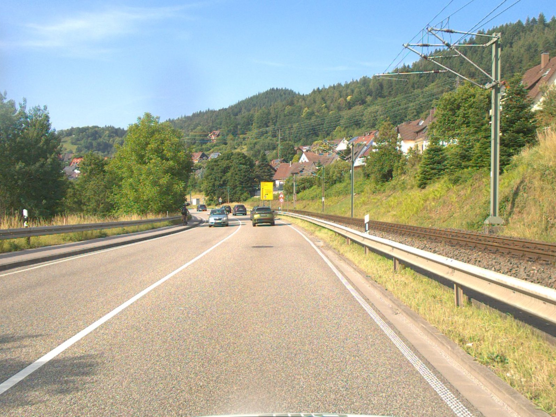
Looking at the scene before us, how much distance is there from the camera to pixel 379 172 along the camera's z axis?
6899 centimetres

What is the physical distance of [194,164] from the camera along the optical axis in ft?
213

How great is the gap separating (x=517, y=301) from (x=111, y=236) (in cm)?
2314

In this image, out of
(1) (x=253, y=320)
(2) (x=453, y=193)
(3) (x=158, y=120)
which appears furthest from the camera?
(3) (x=158, y=120)

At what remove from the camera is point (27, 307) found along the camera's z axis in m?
8.20

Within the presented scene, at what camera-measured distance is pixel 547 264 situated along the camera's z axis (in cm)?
905

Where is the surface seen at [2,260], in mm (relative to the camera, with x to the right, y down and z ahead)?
(-7081, 1274, 14348)

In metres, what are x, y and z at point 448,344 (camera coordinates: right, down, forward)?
(1.91, 1.45, 6.34)

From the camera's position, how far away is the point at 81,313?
779cm

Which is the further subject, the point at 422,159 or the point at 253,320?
the point at 422,159

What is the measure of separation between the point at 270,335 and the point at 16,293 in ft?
17.3

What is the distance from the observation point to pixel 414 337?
6639 mm

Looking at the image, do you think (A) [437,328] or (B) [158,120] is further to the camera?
(B) [158,120]

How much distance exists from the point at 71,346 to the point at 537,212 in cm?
1842

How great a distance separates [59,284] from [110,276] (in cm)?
152

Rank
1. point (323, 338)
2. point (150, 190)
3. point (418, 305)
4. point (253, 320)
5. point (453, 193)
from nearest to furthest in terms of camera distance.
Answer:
point (323, 338) → point (253, 320) → point (418, 305) → point (453, 193) → point (150, 190)

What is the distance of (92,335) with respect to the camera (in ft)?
21.3

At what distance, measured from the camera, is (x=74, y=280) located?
1126 centimetres

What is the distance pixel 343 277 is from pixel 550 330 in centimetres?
618

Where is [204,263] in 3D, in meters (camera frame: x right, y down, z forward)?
(-1.96, 1.40, 14.92)

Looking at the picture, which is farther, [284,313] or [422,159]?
[422,159]

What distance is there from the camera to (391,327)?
711 centimetres

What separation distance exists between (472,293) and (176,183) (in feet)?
149
